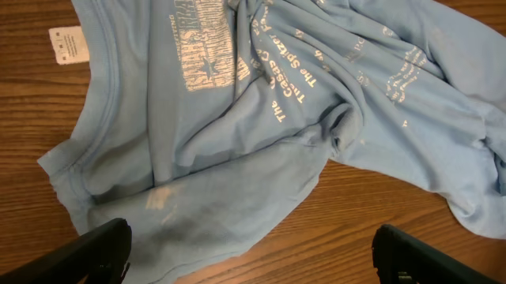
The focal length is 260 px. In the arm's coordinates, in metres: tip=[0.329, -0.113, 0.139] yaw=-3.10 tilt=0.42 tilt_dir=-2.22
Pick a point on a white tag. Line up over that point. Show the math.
White tag: pixel (67, 36)
Going straight down, the gripper lands at: (208, 158)
Gap right in the picture ~ -0.106 m
Gap up in the picture ~ 0.098 m
Picture right, in the arm's axes = (cos(yaw), sin(yaw)) = (cos(-3.10), sin(-3.10)) = (-0.999, -0.042)
Picture up, in the arm's axes = (-sin(yaw), cos(yaw)) = (0.042, -0.999)
Move = gap right * picture right + gap up * picture up = -0.106 * (-0.999, -0.042) + 0.098 * (0.042, -0.999) = (0.110, -0.093) m
Target = tip + move = (0.329, -0.113) + (0.110, -0.093) = (0.439, -0.206) m
Distance to move = sqrt(0.110**2 + (-0.093)**2) = 0.144 m
Lined up before the move (within 0.02 m)? 0.144 >= 0.02, so no
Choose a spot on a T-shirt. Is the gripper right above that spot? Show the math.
T-shirt: pixel (248, 89)
Going straight down, the gripper lands at: (208, 158)
Gap right in the picture ~ 0.038 m
Gap up in the picture ~ 0.062 m
Picture right, in the arm's axes = (cos(yaw), sin(yaw)) = (cos(-3.10), sin(-3.10)) = (-0.999, -0.042)
Picture up, in the arm's axes = (-sin(yaw), cos(yaw)) = (0.042, -0.999)
Move = gap right * picture right + gap up * picture up = 0.038 * (-0.999, -0.042) + 0.062 * (0.042, -0.999) = (-0.035, -0.064) m
Target = tip + move = (0.329, -0.113) + (-0.035, -0.064) = (0.294, -0.177) m
Distance to move = sqrt((-0.035)**2 + (-0.064)**2) = 0.073 m
Lined up (within 0.02 m)? 0.073 >= 0.02, so no
